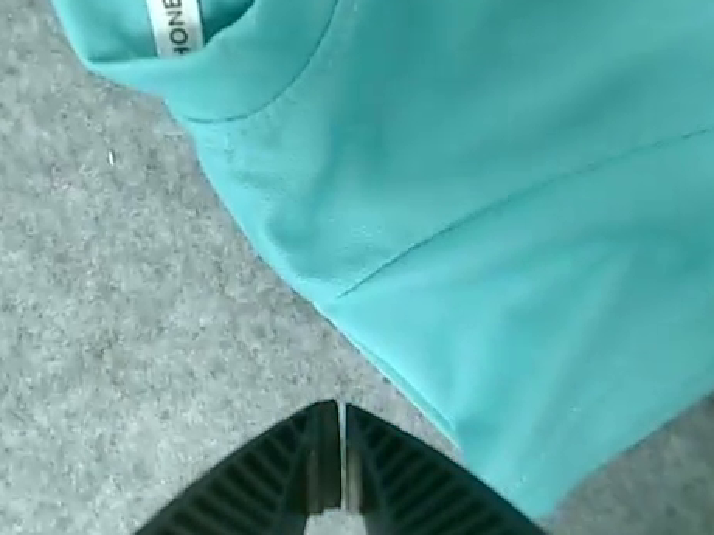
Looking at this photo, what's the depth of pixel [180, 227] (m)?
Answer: 0.171 m.
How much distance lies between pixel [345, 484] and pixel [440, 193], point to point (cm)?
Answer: Close to 6.5 cm.
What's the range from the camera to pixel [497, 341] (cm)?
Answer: Maybe 15.4 cm.
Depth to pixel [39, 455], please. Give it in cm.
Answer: I'd say 19.0 cm.
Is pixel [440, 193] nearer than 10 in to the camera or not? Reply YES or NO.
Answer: YES
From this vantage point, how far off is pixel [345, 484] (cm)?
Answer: It's 12.3 cm away.
